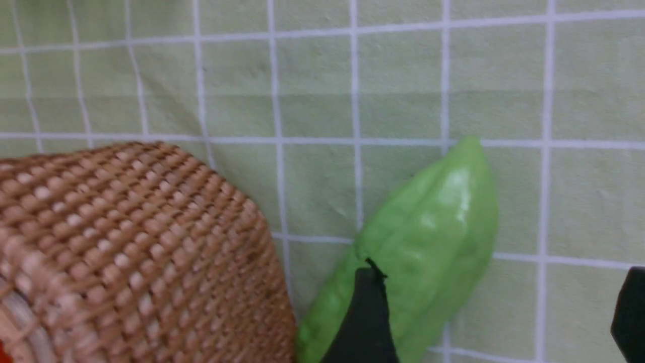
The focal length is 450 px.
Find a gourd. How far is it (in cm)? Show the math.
Location: (428, 237)
Edges: (360, 231), (464, 304)
Apparent span = sqrt((464 - 360)^2 + (304 - 231)^2) = 127 px
Real span: about 4.9 cm
Depth = focal length * real span / apparent span = 450 * 4.9 / 127 = 17.4 cm
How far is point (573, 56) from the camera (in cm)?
17.4
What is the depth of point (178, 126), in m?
0.239
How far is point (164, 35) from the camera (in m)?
0.232
